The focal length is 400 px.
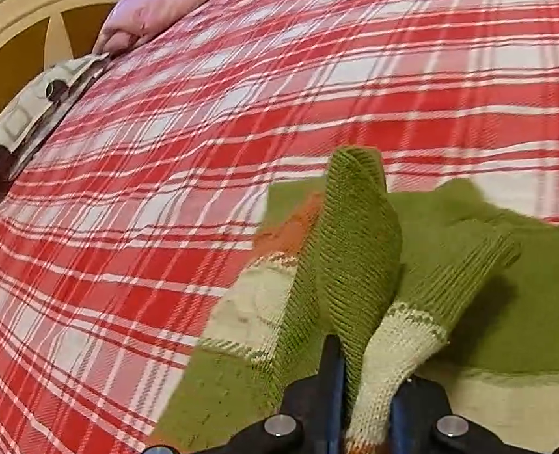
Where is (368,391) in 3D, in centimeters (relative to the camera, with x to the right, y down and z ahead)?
(2.0, 4.0, 8.9)

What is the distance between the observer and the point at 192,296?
28.8 centimetres

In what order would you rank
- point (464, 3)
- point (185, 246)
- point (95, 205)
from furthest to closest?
1. point (95, 205)
2. point (464, 3)
3. point (185, 246)

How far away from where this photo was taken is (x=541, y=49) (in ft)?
0.897

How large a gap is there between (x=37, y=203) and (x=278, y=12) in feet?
1.889

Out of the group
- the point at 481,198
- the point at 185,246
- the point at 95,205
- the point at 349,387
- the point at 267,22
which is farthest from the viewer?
the point at 267,22

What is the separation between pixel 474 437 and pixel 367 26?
474 millimetres

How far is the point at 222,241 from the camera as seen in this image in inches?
12.23

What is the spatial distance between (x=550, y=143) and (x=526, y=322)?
0.143 m

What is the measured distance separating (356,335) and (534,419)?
8.8 centimetres

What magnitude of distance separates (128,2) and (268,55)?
101.8cm

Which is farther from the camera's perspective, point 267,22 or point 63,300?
point 267,22

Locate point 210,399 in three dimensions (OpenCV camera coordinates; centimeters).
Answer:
(-3.1, 7.0, 15.4)

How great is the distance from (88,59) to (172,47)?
17.41 inches

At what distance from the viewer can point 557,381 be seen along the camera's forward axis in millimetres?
119

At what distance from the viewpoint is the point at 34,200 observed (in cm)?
70.0

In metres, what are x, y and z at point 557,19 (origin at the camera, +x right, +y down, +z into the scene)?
(0.267, -0.219, 0.292)

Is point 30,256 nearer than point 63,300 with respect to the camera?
No

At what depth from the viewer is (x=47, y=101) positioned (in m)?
1.018

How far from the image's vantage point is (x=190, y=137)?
0.469 meters

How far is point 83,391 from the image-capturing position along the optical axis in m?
0.286

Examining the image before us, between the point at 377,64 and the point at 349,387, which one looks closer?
the point at 349,387

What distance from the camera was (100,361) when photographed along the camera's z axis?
296 mm
